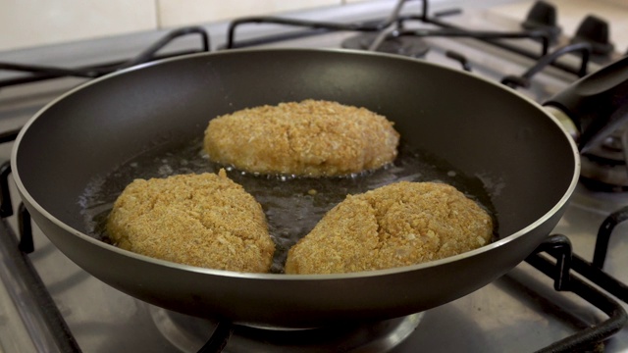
Say whether the point at x=87, y=216 sits closer to the lens than the stove knob @ x=595, y=34 does. -> yes
Any idea how far the stove burner @ x=390, y=44 is from the point at x=605, y=121? Reply in plain English. -> Between the stove burner @ x=390, y=44 and the point at x=605, y=121, the distance is 224 mm.
Is the stove burner @ x=390, y=44 nearer to the camera than the golden breaded patty @ x=392, y=230, or the other way round? Reply in plain English. -> Between the golden breaded patty @ x=392, y=230 and the stove burner @ x=390, y=44, the one that comes first in depth is the golden breaded patty.
What depth would a depth sensor at the camera report for the point at x=368, y=303? Reply in plain English. -> The estimated depth of the point at x=368, y=303 from the camera is 431 mm.
What's the depth to the point at x=605, y=121? Reply in plain English. -> The photo places the point at x=605, y=121 at a depth of 541 mm.
How distant is the golden breaded patty @ x=392, y=230 from the stove knob @ x=595, y=34? Reply in plain English. -> The vector from the stove knob @ x=595, y=34 to the golden breaded patty @ x=392, y=230 has a length of 338 mm.
